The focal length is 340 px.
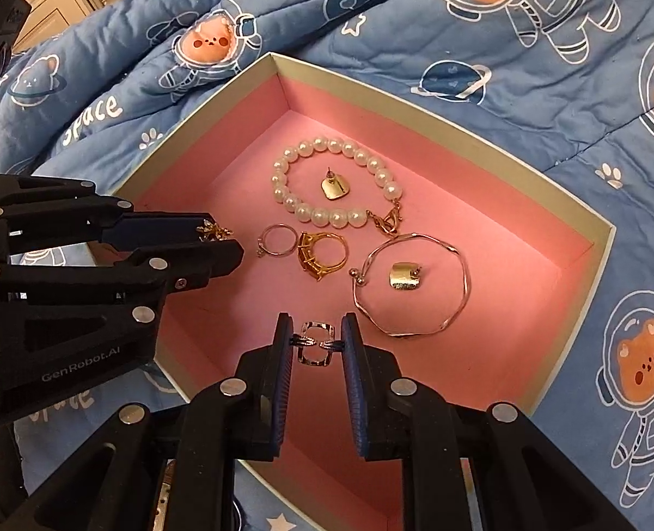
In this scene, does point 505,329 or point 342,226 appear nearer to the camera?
point 505,329

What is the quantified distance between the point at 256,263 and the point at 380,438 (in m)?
0.119

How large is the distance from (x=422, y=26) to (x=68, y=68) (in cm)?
26.6

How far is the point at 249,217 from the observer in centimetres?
18.0

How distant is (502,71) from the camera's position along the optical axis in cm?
16.4

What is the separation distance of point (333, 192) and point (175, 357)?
11.3 centimetres

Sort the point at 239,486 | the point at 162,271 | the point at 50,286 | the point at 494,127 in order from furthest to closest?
the point at 494,127
the point at 239,486
the point at 162,271
the point at 50,286

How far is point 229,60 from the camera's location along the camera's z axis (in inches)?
7.92

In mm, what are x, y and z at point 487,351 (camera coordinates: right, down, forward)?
(72, 40, 136)

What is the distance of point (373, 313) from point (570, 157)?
0.509ft

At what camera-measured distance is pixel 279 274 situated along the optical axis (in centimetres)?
16.6

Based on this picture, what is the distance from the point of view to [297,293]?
16.1 centimetres

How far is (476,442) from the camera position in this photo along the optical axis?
0.067 metres

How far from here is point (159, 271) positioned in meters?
0.107

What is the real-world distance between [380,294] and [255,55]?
0.186m

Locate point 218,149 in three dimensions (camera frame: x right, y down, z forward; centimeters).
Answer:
(-6.4, -6.8, 18.1)

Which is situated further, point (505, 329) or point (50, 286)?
point (505, 329)

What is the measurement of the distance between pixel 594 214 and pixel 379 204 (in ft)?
0.345

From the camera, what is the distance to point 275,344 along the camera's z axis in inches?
4.05

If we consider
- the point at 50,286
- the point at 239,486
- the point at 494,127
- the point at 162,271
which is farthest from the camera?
the point at 494,127

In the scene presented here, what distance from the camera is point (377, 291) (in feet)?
0.507

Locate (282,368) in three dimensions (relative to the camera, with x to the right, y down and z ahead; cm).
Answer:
(-1.2, 2.9, 9.2)

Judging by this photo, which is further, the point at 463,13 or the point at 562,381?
the point at 463,13
